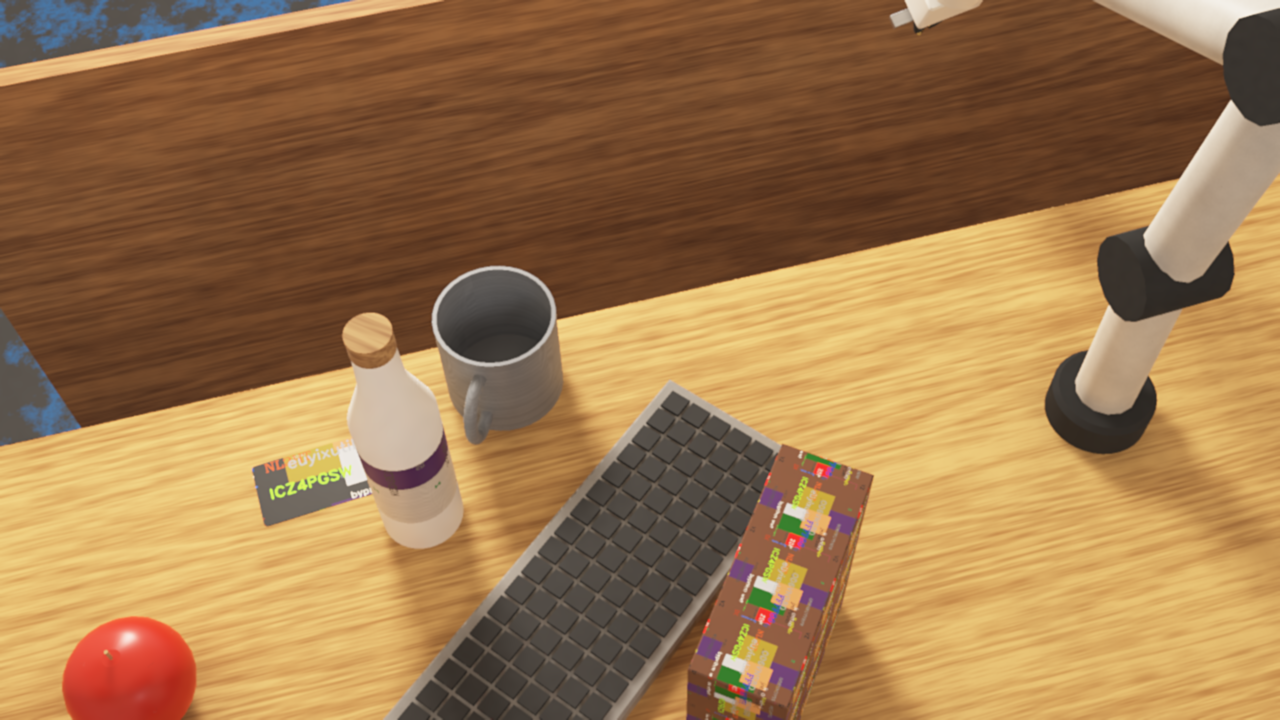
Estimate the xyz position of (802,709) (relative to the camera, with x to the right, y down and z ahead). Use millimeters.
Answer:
(108, 232, 922)

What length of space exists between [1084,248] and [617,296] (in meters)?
0.553

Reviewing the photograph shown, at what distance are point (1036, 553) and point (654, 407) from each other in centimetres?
30.0

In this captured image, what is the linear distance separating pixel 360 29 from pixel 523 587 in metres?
0.490

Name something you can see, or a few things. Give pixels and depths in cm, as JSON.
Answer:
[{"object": "mug", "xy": [496, 333], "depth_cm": 111.5}, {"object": "box", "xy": [780, 593], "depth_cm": 78.8}]

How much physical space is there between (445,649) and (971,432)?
427mm

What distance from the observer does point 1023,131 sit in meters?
1.499

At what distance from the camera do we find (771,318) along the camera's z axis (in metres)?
1.127

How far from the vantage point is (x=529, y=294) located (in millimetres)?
1062

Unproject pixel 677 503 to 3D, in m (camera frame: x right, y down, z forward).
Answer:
(0.027, 0.105, 1.014)

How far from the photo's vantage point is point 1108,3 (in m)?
0.853

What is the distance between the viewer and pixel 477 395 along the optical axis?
999 mm

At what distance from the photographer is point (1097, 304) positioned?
1.129 meters

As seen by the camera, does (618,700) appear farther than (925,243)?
No

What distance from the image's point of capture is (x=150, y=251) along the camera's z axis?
1296 mm

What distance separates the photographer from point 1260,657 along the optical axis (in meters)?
0.959

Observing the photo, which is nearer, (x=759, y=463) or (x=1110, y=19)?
(x=759, y=463)

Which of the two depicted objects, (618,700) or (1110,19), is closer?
(618,700)
